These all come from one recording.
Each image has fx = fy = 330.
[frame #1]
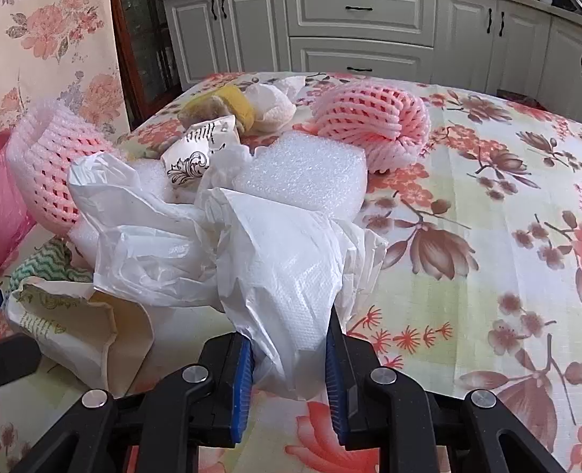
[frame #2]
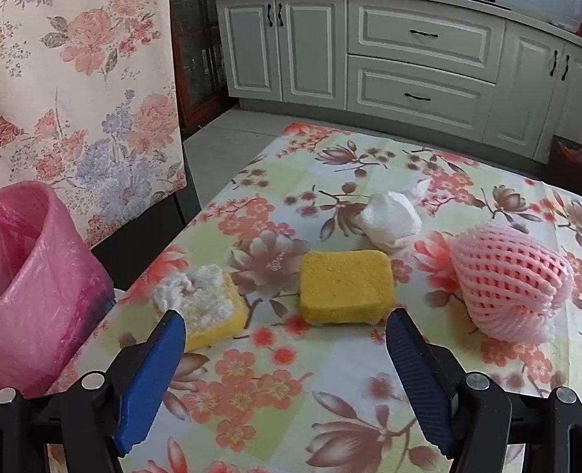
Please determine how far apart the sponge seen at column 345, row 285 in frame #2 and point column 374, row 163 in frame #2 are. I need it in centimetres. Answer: 20.7
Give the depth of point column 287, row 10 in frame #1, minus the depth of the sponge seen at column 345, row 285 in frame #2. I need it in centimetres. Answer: 114.8
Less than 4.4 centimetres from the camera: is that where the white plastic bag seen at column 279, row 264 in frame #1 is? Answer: Nope
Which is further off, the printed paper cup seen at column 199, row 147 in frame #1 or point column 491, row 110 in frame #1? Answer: point column 491, row 110 in frame #1
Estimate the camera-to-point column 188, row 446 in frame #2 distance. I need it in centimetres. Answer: 17.6
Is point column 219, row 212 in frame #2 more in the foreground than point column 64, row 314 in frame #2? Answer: Nope
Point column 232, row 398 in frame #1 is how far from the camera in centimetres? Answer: 7.3
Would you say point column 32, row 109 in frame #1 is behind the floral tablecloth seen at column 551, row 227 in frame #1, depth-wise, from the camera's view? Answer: Nope
